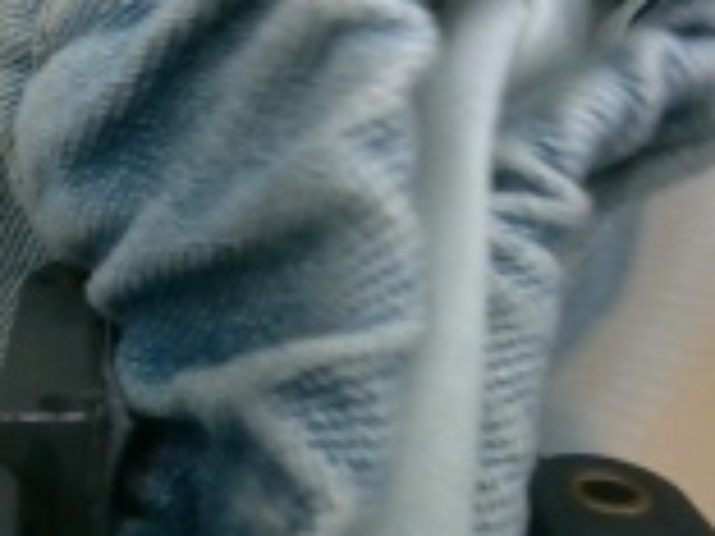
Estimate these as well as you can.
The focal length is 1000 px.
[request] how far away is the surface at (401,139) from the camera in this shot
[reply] 7.2 centimetres
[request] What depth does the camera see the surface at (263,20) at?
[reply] 7.8 centimetres
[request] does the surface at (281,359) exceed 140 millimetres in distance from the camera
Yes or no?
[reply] no
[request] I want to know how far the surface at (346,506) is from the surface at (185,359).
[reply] 1.9 centimetres
